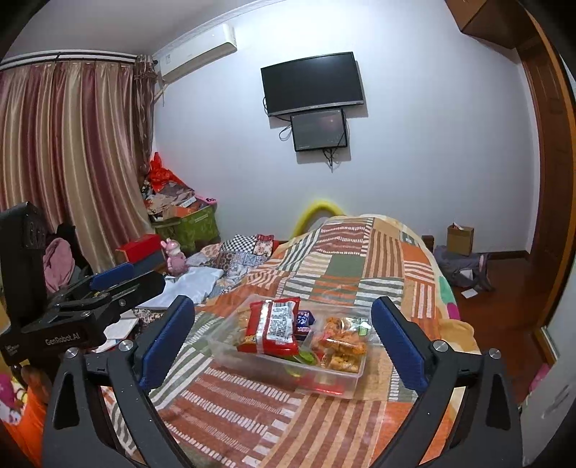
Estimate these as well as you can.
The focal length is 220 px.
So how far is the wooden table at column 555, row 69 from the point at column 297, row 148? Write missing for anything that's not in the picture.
missing

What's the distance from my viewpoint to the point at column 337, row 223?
0.86 metres

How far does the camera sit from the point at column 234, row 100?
1.60 metres

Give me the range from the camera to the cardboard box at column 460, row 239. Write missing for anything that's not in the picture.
1.15 metres

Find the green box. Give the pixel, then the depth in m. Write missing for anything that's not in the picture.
column 196, row 226, 1.76 metres

